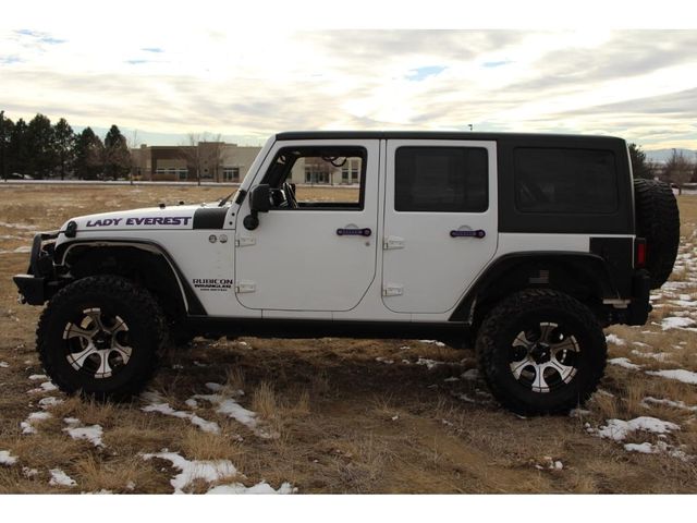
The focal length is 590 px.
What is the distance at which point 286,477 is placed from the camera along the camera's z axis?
3.33 m

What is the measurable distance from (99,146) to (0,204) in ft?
187

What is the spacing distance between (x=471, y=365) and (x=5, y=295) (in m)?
6.06

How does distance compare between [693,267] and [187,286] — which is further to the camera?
[693,267]

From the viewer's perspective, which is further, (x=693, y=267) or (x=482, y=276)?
(x=693, y=267)

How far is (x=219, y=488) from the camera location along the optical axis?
321cm

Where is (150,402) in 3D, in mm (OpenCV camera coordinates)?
(-1476, 1053, 4438)

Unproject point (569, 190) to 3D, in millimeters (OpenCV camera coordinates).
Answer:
(1589, -514, 4281)

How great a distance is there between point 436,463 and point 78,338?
275cm

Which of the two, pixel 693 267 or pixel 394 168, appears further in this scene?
pixel 693 267

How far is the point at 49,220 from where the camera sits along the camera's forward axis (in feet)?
58.0

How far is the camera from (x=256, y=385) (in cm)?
490

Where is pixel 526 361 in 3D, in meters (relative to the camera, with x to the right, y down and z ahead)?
(1.29, 0.72, 4.29)

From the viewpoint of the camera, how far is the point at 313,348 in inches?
235

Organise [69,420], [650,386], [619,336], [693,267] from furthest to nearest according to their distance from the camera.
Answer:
[693,267] > [619,336] > [650,386] > [69,420]

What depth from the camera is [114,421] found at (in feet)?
13.3

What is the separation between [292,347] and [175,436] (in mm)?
2238

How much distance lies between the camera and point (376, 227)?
4.27 metres

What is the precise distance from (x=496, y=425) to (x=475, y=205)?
1549 mm

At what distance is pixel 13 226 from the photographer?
16.2 metres

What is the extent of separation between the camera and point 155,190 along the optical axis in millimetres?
40938

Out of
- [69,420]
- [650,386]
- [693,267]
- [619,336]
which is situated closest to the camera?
[69,420]

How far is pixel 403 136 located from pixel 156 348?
2368 millimetres
